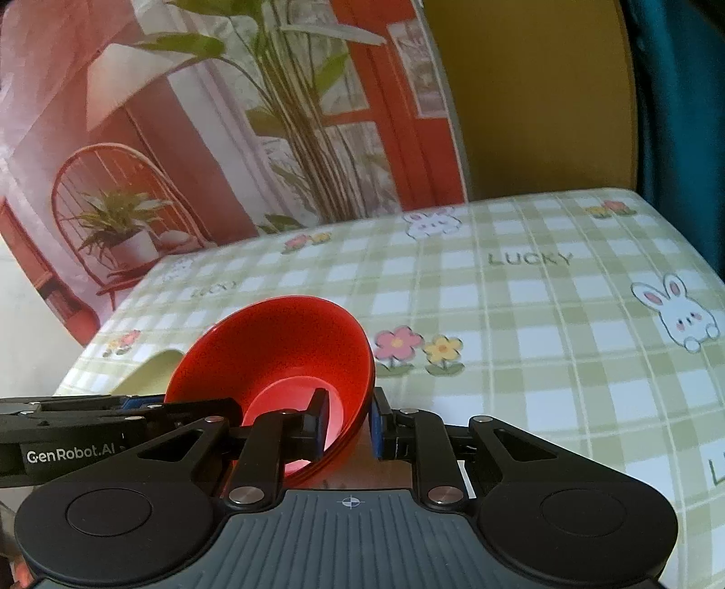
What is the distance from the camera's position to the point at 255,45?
365mm

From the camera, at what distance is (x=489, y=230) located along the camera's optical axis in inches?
14.78

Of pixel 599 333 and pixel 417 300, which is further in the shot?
pixel 417 300

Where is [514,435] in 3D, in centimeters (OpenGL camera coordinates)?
(4.4, -3.1, -7.7)

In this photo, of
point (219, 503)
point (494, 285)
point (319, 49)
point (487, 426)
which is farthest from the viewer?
point (319, 49)

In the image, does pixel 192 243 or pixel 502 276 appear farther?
pixel 192 243

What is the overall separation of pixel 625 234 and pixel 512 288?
0.184 m

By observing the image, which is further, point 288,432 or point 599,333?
point 599,333

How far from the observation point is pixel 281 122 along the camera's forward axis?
0.462 m

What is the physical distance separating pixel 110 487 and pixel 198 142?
59.7 cm

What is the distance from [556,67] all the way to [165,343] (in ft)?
2.225

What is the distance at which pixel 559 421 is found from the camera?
184 millimetres

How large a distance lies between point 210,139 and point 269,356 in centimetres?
48.0

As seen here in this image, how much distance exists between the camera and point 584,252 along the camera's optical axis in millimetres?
292

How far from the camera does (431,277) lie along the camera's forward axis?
1.121ft

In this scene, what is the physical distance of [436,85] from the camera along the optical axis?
377 mm

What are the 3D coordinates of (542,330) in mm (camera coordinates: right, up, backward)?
(159, -13, -243)

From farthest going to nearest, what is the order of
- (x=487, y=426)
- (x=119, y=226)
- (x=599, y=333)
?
(x=119, y=226) > (x=599, y=333) > (x=487, y=426)

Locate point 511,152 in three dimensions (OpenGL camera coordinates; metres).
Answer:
(0.252, 0.250, -0.432)

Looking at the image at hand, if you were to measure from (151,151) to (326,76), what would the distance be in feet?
1.166

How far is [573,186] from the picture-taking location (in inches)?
16.96

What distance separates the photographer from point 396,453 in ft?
0.310

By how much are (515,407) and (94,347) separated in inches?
24.76
